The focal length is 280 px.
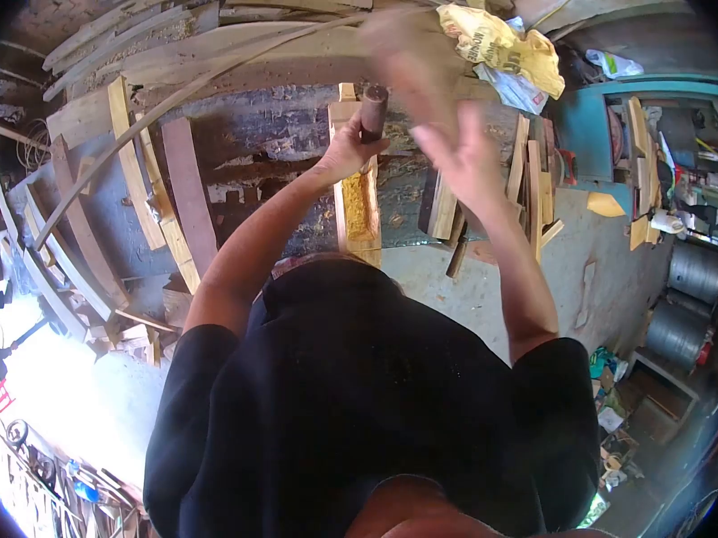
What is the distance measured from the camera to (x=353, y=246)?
1.870ft

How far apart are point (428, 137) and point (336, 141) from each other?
0.513 feet

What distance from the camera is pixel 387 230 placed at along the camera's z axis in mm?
629

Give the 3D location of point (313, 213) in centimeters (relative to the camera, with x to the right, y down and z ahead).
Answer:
(-9.9, -12.0, 58.6)

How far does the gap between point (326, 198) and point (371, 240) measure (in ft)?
0.437

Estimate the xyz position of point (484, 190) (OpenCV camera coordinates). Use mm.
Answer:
(130, -82, 259)

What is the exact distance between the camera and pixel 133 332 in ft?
3.646

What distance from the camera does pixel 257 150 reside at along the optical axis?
1.738 ft

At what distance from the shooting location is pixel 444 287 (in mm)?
1504

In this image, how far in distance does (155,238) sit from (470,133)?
632mm

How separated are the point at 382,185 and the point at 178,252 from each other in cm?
48.9

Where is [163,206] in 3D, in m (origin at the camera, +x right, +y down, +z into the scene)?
(-0.434, -0.140, 0.489)

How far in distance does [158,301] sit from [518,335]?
5.019 feet

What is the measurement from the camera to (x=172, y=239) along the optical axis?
514 mm

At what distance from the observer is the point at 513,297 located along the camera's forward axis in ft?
1.014

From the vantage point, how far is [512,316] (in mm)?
327

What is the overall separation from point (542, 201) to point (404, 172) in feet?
1.462

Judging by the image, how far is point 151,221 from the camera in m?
0.491
